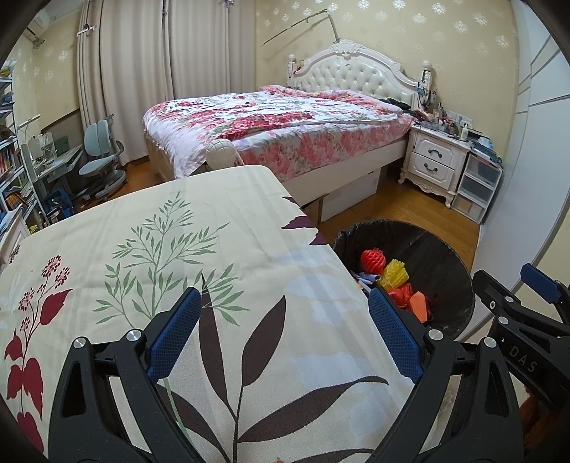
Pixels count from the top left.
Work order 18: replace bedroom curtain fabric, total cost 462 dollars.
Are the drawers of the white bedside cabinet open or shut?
They are shut.
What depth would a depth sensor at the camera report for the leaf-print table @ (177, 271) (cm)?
22.4 cm.
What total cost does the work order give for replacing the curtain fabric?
462 dollars
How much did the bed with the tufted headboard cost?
I can't tell the bed's price from the photo.
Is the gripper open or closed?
The gripper is open.
